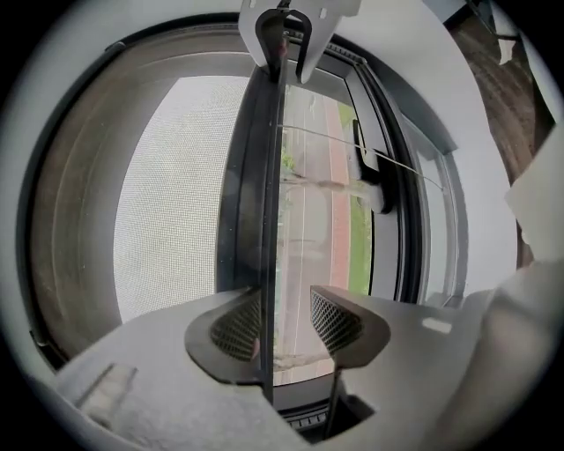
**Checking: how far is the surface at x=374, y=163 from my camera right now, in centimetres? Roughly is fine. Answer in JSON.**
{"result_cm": 19}

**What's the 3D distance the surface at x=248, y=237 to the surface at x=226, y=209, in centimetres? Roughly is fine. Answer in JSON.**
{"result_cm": 3}

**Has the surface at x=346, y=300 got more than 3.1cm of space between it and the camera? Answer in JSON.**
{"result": true}

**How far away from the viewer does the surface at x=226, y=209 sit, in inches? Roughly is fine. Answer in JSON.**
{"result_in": 4}

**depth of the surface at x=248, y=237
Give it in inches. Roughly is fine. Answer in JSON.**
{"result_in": 4}

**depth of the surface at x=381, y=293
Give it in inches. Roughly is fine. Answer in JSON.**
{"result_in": 7}

